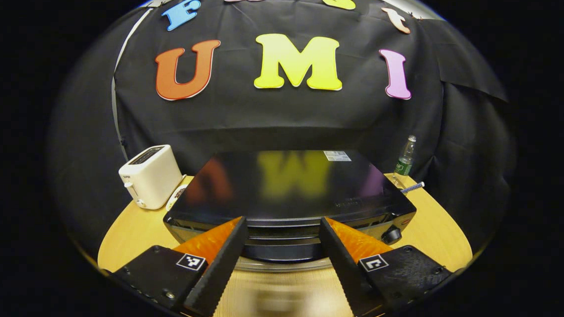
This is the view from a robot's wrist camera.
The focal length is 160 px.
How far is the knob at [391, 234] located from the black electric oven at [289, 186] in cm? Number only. 15.9
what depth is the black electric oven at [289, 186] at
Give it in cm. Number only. 18.8
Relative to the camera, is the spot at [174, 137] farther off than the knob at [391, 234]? yes
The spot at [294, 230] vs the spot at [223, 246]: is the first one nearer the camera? no
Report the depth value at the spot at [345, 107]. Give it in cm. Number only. 52.5
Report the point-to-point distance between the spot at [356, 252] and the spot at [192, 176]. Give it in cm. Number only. 58.0
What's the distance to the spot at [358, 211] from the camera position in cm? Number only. 14.3
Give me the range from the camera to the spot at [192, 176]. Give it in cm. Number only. 51.6
